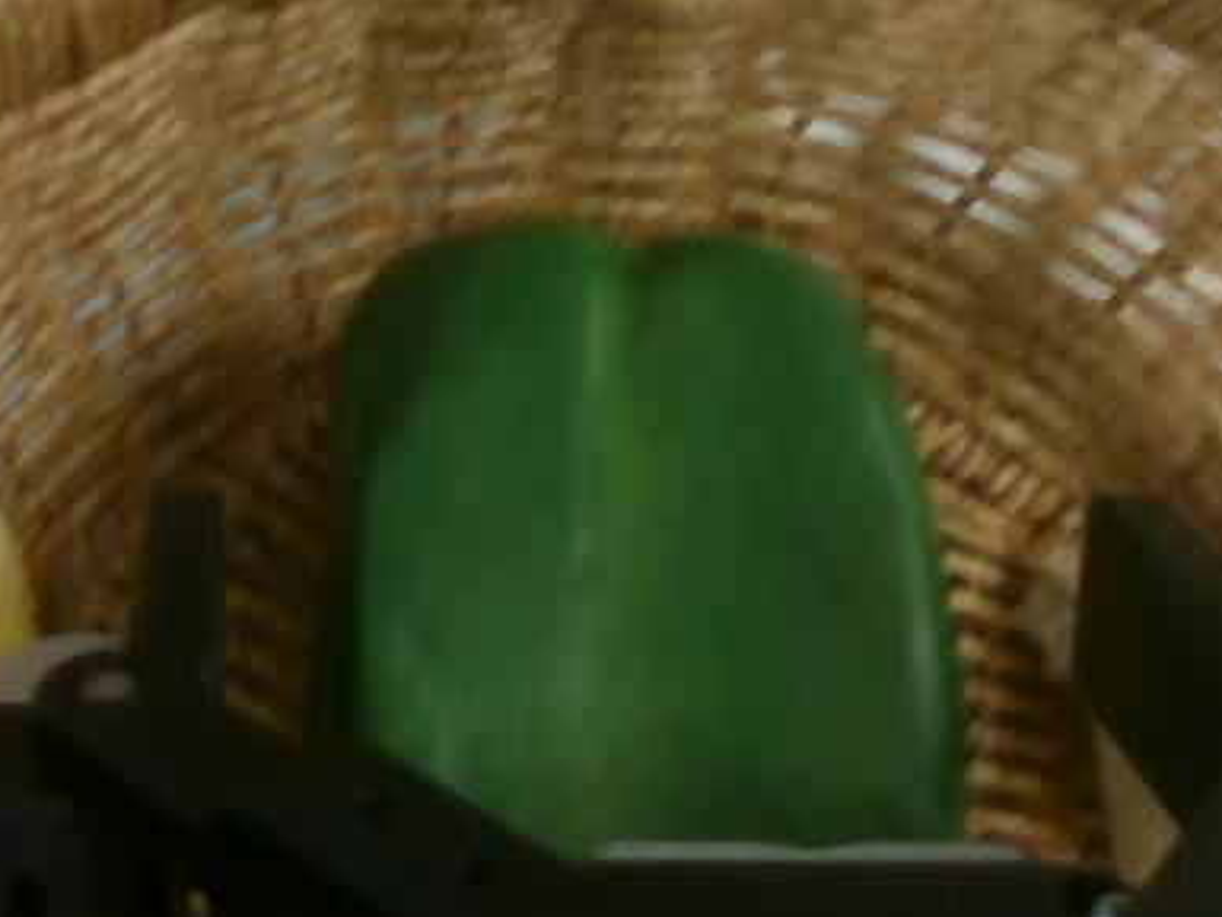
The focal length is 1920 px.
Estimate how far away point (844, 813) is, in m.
0.17
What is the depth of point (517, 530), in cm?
18.6
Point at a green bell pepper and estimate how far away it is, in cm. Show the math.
Position in the image: (647, 530)
Endpoints: (345, 547), (933, 526)
Apparent size = sqrt((933 - 345)^2 + (547 - 526)^2) = 588 px
Physical size: about 5.7 cm
Depth = focal length * physical size / apparent size = 1920 * 5.7 / 588 = 18.6 cm
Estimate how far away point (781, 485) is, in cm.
18.8
